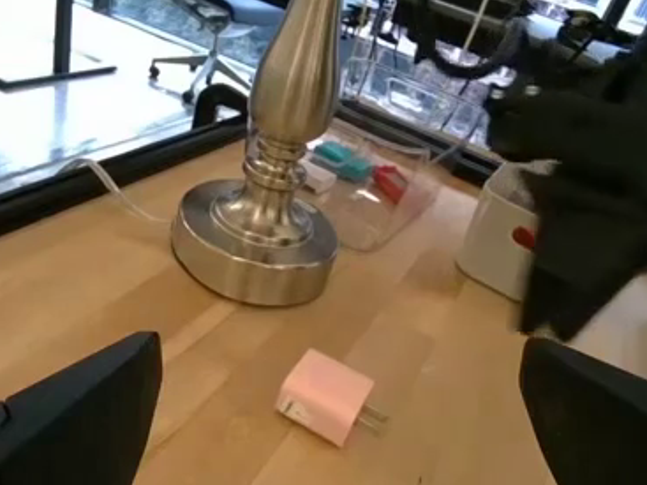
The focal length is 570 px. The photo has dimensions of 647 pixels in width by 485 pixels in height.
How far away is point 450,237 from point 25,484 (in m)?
0.567

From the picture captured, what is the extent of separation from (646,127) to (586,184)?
1.33 inches

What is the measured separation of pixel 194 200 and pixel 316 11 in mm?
164

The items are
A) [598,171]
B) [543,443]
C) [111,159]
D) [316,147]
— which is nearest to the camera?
[543,443]

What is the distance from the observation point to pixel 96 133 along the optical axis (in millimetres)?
2622

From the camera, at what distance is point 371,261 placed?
50.9 cm

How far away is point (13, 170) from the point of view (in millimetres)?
2129

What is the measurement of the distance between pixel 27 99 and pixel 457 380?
2.838 m

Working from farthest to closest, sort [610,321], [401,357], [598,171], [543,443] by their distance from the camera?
[610,321] → [401,357] → [598,171] → [543,443]

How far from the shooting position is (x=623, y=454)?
0.079 metres

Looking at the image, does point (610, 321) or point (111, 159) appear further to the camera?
point (610, 321)

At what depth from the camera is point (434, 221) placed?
621 mm

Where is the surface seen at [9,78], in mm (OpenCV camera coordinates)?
(-1570, -820, 2766)

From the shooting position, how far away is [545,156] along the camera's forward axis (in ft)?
0.868

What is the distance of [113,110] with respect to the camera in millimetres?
2890

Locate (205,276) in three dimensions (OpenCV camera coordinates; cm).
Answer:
(-8.4, 2.4, 40.1)

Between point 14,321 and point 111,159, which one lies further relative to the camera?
point 111,159

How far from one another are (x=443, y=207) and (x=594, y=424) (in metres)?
0.590

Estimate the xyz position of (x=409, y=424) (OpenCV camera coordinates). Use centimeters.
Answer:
(5.3, 11.2, 35.2)

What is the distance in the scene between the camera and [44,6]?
11.561ft

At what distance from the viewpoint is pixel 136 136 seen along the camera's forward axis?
107.27 inches

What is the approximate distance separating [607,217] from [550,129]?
4.6 cm

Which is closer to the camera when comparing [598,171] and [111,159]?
[598,171]
